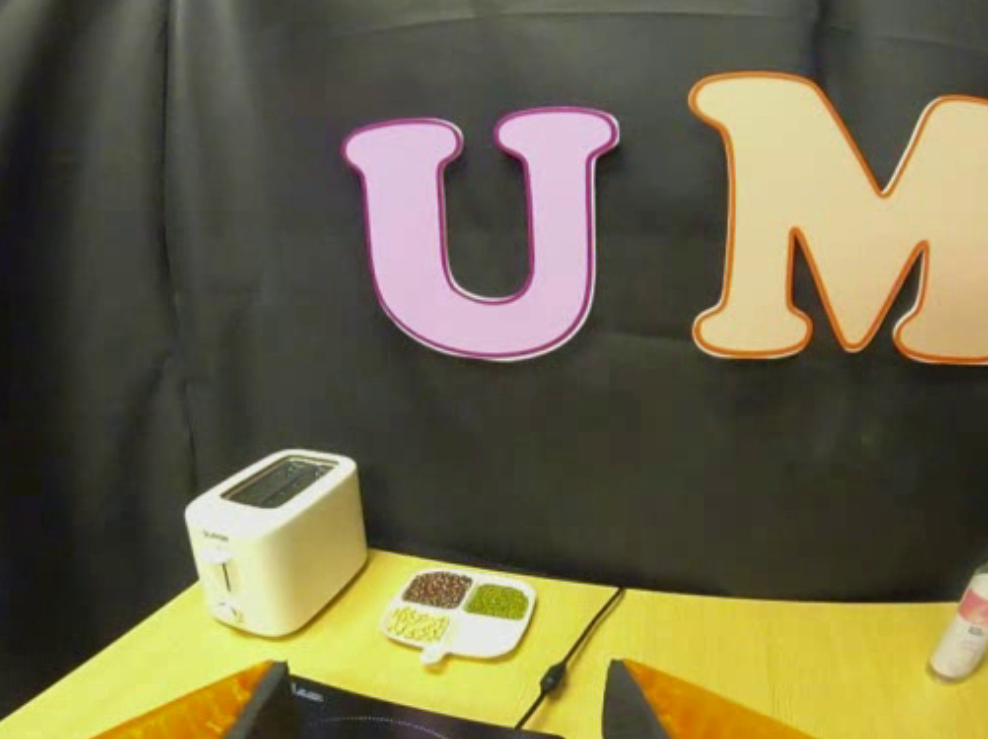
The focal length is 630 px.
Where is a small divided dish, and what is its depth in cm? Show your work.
Location: (456, 613)
Opposite edges: (381, 615), (531, 615)
Apparent size = 531 - 381 = 150 px
Actual size ~ 16.1 cm
Distance = focal length * actual size / apparent size = 630 * 16.1 / 150 = 67.6 cm
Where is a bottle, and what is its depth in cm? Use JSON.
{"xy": [965, 637], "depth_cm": 41.4}
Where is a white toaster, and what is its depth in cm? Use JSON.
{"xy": [281, 515], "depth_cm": 59.7}
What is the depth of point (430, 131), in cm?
61.0
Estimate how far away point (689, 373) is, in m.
0.587
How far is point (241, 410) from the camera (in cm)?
79.2
